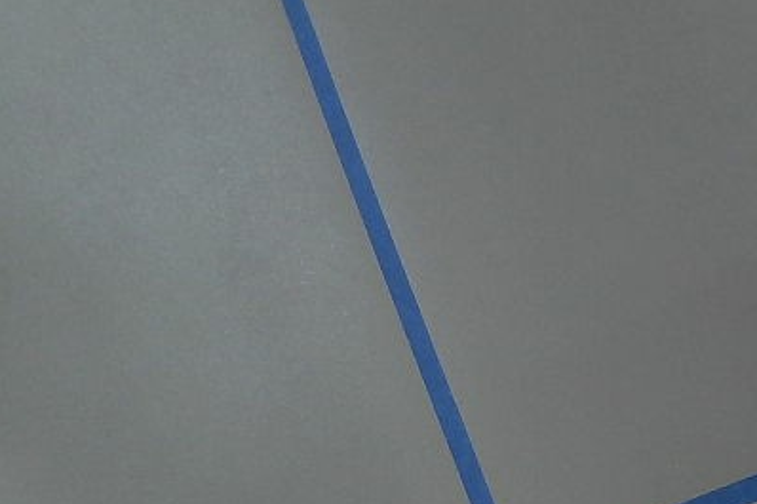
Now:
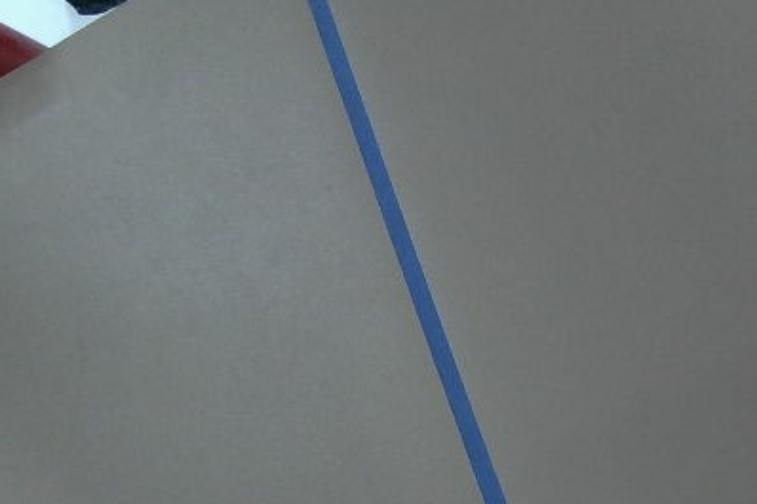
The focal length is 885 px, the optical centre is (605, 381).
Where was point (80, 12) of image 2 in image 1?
out of view
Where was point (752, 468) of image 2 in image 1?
[733, 392]
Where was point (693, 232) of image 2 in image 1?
[668, 134]
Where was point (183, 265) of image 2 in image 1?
[111, 182]
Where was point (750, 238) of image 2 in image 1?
[730, 139]
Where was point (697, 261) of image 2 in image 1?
[672, 165]
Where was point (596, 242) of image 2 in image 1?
[561, 147]
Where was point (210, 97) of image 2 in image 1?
out of view
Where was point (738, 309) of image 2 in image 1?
[718, 217]
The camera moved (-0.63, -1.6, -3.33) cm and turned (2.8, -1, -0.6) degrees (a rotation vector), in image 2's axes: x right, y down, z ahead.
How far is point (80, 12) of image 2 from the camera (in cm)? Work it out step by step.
In image 1: out of view, so can't triangulate
Depth by eye ≈ 57.9 cm
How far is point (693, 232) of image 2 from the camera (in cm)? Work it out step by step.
In image 1: (668, 134)
Lens distortion: small
With the camera's turn undone = (668, 134) rotated by (-2.8, 1, 0.6) degrees = (685, 180)
Shift in y = 180 − 232 = -52 px
Pixels from centre = 180 − 381 = -201 px
Depth = (focal length × move down − pixels from centre × move ahead) / shift = (885 × (-1.6) − (-201) × (-3.33)) / (-52) = (-1416 − 669.33) / (-52) = -2085.33 / (-52) = 40.1 cm
